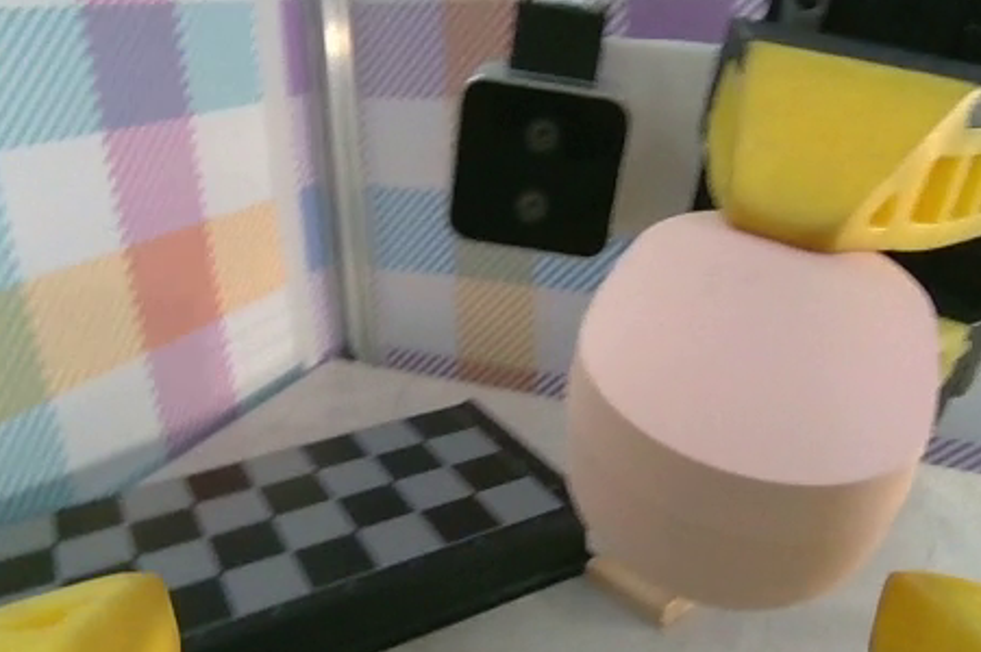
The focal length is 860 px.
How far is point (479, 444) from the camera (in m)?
0.61
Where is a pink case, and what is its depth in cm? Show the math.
Position in the image: (747, 418)
Endpoints: (568, 386), (912, 475)
Size in pixels = √((912 - 568)² + (475 - 386)²) = 355 px
Physical size ≈ 3.6 cm
Distance = focal length · physical size / size in pixels = 860 · 3.6 / 355 = 8.7 cm
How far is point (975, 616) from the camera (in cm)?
7.9
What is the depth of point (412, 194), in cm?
85.6
